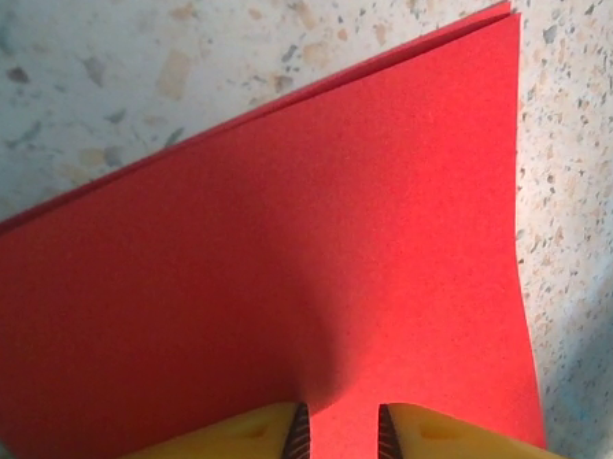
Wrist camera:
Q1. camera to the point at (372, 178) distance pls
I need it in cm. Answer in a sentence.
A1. The distance between the lens and the point at (372, 178) is 9 cm.

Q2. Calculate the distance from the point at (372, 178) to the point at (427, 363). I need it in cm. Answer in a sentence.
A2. The vector from the point at (372, 178) to the point at (427, 363) has a length of 5 cm.

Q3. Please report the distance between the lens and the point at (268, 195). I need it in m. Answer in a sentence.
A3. In this image, the depth of the point at (268, 195) is roughly 0.07 m.

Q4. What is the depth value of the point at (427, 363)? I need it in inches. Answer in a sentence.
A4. From the lens, the point at (427, 363) is about 4 in away.

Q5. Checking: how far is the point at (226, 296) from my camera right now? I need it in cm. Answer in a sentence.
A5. The point at (226, 296) appears at a camera distance of 8 cm.

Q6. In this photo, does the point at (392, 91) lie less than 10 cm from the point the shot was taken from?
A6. Yes

